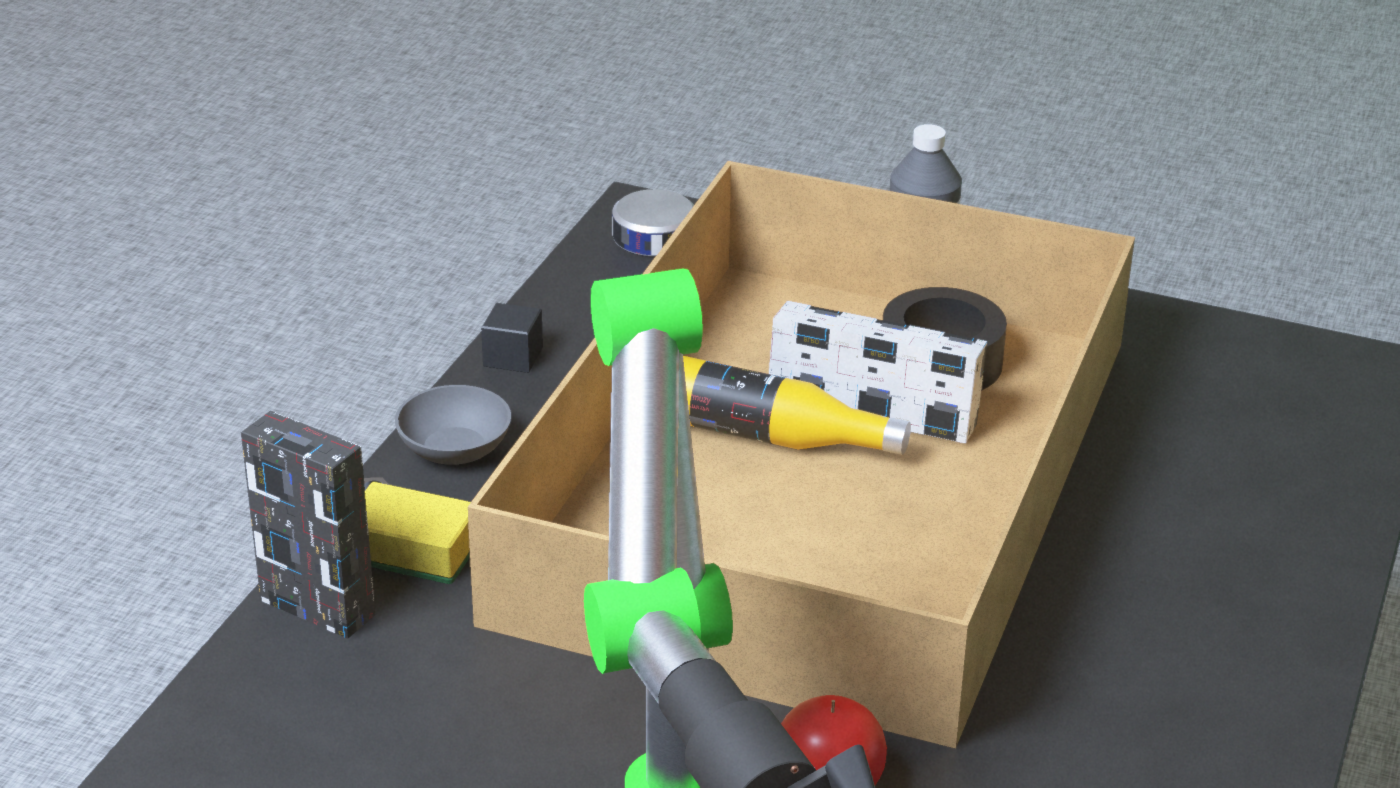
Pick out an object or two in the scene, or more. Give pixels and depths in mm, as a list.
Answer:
- bottle [782, 410]: 2090 mm
- box [883, 367]: 2123 mm

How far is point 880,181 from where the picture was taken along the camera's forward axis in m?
3.784

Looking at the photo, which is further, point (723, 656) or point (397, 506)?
point (397, 506)

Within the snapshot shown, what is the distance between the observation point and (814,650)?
1.807 metres

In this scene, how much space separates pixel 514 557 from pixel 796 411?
0.338 m

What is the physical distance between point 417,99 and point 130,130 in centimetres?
47.1

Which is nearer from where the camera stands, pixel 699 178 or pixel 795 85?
pixel 699 178

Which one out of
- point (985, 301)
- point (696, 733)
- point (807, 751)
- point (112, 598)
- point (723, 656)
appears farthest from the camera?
point (112, 598)

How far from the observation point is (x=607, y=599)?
58.81 inches

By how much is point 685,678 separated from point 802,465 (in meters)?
0.676

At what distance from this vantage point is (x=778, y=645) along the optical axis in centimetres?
181.7

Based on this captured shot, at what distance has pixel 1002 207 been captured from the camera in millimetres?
3720

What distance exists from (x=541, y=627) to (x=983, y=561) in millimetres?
378

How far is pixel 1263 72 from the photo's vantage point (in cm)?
411.9

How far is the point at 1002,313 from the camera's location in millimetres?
2226

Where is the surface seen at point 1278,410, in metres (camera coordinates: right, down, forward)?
(0.530, 0.015, 2.190)

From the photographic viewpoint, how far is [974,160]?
151.36 inches

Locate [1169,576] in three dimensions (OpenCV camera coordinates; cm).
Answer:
(39.0, 15.2, 198.5)
